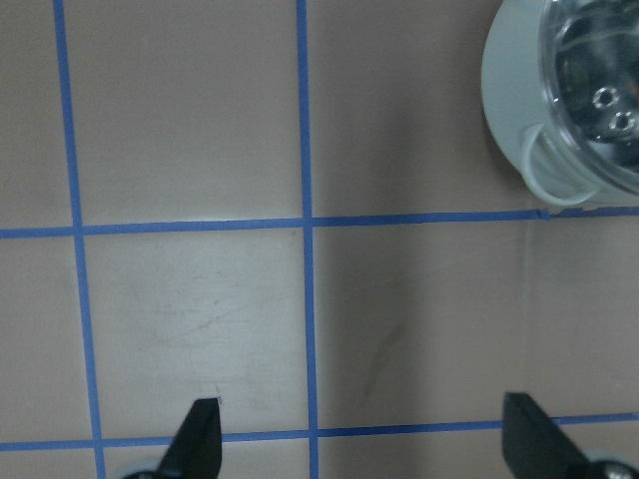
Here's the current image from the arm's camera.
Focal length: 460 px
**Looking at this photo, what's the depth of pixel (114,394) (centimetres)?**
Approximately 50.4 cm

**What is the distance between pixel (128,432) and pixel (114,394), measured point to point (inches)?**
Approximately 1.8 in

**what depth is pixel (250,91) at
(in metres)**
Approximately 0.463 m

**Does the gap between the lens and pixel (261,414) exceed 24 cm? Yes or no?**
Yes

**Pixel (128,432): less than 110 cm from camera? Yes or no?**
Yes

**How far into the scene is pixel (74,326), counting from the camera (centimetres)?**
Approximately 49.2 cm

